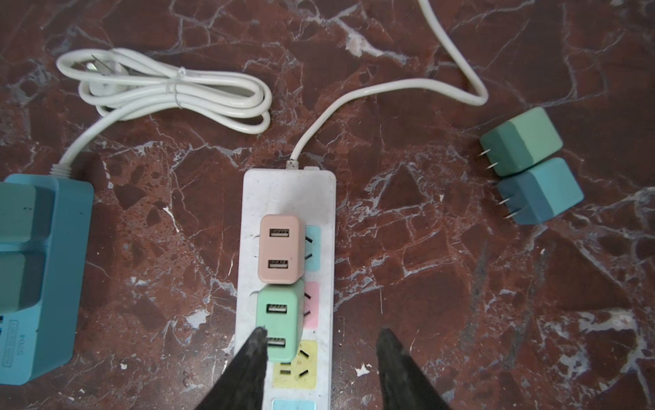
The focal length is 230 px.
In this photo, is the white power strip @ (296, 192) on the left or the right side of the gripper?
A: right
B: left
B

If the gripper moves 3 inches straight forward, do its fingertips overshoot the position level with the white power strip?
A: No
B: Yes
A

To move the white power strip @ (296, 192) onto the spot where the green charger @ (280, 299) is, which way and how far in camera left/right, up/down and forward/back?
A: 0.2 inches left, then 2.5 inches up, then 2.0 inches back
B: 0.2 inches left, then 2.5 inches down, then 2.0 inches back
B

